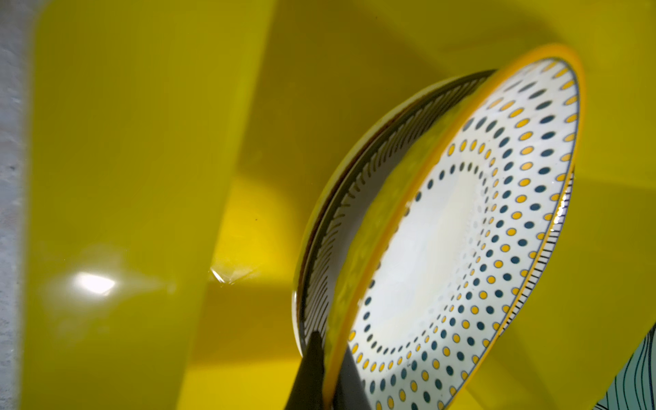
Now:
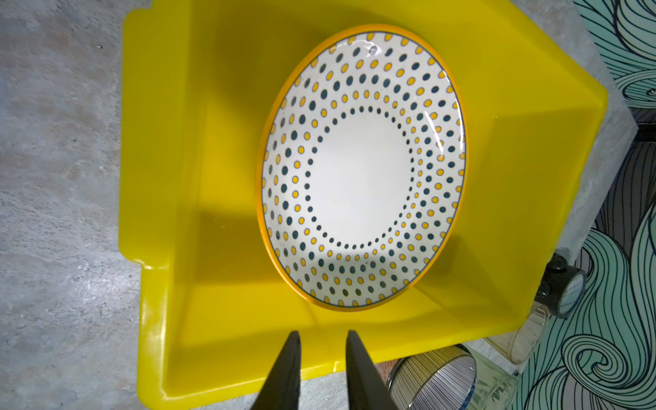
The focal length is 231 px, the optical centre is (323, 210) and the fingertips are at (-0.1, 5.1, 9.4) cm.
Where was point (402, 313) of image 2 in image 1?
out of view
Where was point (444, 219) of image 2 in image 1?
[499, 307]
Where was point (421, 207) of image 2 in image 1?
[473, 286]
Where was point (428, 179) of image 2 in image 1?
[488, 254]
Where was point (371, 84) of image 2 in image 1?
[483, 132]
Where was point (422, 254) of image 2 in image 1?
[470, 349]
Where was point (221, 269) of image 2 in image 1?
[224, 350]
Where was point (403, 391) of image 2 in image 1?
out of view
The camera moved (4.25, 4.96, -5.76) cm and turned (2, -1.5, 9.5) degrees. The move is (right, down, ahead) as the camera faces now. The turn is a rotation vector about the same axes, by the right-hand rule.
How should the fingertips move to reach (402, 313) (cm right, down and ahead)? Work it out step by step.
Same point in image 1: out of view, so can't triangulate
Estimated depth ≈ 22.3 cm
Right of the camera ≈ 7.6 cm
Down from the camera ≈ 9.3 cm
From the fingertips = (right, down, depth) - fingertips = (7.6, 9.3, 22.3) - (-0.1, 5.1, 9.4) = (7.7, 4.2, 12.9) cm
Would the fingertips close on that exact spot? no
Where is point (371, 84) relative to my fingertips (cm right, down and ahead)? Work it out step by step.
Same point in image 1: (483, 132)
Lens distortion: small
With the camera's turn undone = (483, 132) rotated by (-2, 1.5, -9.5) degrees = (475, 114)
Parallax in x = 475 - 371 = 104 px
Pixels from centre = 475 - 323 = 152 px
Depth = (focal length × move right - pixels from centre × move ahead) / parallax = (231 × 4.25 - 152 × (-5.76)) / 104 = (981.75 - (-875.52)) / 104 = 1857.27 / 104 = 17.9 cm
Right of the camera ≈ 3.8 cm
Down from the camera ≈ -9.2 cm
From the fingertips = (right, down, depth) - fingertips = (3.8, -9.2, 17.9) - (-0.1, 5.1, 9.4) = (3.9, -14.3, 8.5) cm
Would the fingertips close on that exact spot? no
